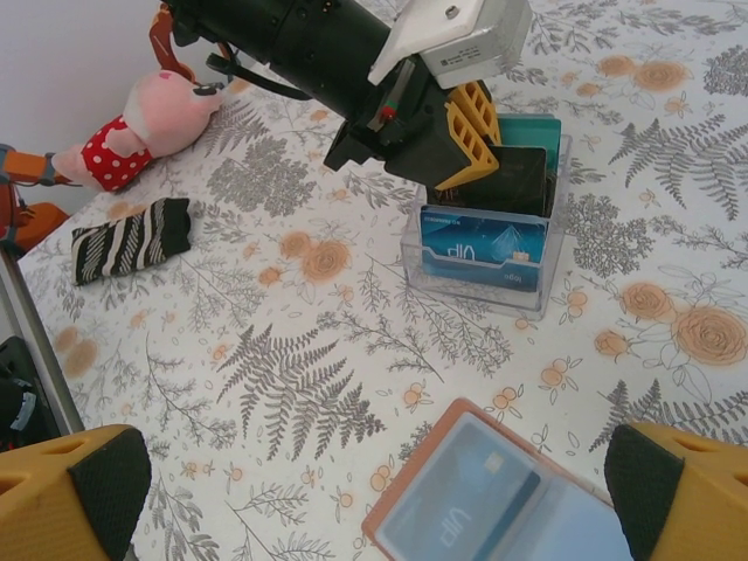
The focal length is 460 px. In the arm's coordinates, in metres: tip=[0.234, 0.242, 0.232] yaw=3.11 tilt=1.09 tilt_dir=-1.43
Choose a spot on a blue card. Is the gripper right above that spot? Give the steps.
Blue card: pixel (485, 497)
Where the gripper would land: (494, 541)
Error right in the image ≈ -0.003 m
Error up in the image ≈ 0.023 m
Image right, in the arm's axes = (cos(yaw), sin(yaw)) = (cos(3.11), sin(3.11)) = (-1.000, 0.032)
Image up, in the arm's axes = (-sin(yaw), cos(yaw)) = (-0.032, -1.000)
Move = error right × image right + error up × image up = -0.003 × (-1.000, 0.032) + 0.023 × (-0.032, -1.000) = (0.002, -0.023) m
Goal = tip + move = (0.234, 0.242) + (0.002, -0.023) = (0.236, 0.219) m
Distance to move = √(0.002² + (-0.023)²) = 0.023 m
Lined up (within 0.02 m)? 0.023 ≥ 0.02, so no
